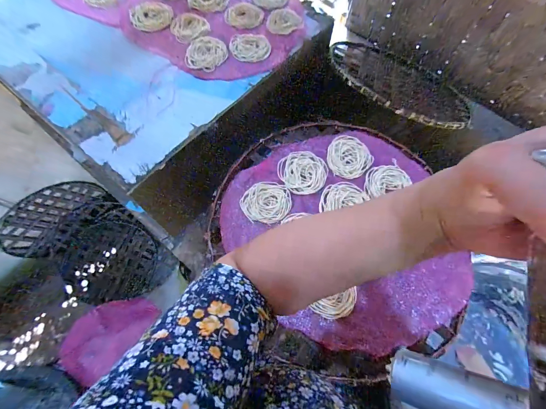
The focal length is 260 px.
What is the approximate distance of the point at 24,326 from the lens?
3.588 feet

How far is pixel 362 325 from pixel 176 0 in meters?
0.669

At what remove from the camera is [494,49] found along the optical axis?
1.827 feet

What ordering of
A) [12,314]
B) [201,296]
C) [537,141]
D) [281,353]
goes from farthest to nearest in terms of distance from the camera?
1. [12,314]
2. [281,353]
3. [201,296]
4. [537,141]

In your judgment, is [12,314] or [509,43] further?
[12,314]

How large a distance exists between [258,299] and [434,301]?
0.271m

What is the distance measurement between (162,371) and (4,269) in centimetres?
181.5

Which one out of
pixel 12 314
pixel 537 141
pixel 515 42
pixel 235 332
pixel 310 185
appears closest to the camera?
pixel 537 141

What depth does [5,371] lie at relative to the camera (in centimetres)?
94.2

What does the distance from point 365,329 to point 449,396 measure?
0.173m

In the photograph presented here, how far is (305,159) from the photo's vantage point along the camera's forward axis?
43.2cm

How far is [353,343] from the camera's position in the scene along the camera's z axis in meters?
0.331

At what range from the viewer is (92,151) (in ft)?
1.275

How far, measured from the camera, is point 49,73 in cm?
44.2

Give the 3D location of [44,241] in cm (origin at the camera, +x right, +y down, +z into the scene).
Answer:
(-98.7, 15.9, 114.3)

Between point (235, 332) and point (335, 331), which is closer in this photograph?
point (235, 332)

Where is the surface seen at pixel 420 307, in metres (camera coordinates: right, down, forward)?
(0.196, 0.138, 0.352)

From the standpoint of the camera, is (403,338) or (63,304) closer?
(403,338)

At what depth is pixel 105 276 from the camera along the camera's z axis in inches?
46.75

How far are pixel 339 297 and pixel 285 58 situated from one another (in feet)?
1.381

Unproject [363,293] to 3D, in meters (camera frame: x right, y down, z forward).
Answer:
(0.122, 0.121, 0.355)

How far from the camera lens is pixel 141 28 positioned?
0.494 m

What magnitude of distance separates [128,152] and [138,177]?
0.047 meters
